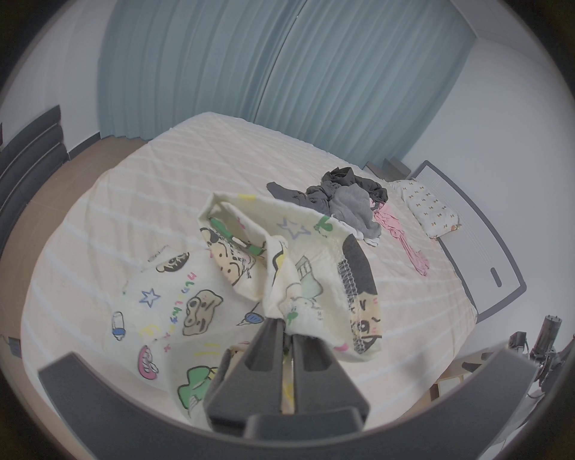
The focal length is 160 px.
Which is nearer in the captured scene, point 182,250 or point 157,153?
point 182,250

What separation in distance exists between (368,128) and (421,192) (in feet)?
2.574

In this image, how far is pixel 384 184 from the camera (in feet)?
3.973

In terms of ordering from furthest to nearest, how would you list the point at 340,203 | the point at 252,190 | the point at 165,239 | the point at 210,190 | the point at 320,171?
the point at 320,171
the point at 340,203
the point at 252,190
the point at 210,190
the point at 165,239

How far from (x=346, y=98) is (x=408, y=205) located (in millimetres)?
1046

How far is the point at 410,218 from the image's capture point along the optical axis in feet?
3.036

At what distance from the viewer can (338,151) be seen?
1.421 m

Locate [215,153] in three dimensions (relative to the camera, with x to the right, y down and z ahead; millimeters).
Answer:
(-258, -275, 497)

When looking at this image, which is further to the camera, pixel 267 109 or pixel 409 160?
pixel 409 160

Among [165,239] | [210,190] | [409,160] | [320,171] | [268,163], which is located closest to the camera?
[165,239]

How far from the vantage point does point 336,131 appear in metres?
1.261

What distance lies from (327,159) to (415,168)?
119.2 cm

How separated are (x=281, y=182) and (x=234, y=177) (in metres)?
0.159

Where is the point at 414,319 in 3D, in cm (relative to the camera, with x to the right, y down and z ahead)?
(38.8, 27.2, 34.3)

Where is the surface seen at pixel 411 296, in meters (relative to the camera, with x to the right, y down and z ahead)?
(0.416, 0.221, 0.407)

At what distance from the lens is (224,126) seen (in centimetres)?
70.3

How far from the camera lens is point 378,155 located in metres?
1.493

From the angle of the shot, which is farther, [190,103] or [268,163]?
[190,103]

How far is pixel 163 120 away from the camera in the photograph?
100.7 centimetres

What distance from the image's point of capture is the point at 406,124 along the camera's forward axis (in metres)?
1.179

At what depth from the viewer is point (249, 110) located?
1063mm

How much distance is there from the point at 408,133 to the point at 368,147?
0.547 m

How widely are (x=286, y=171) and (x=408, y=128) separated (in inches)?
67.31
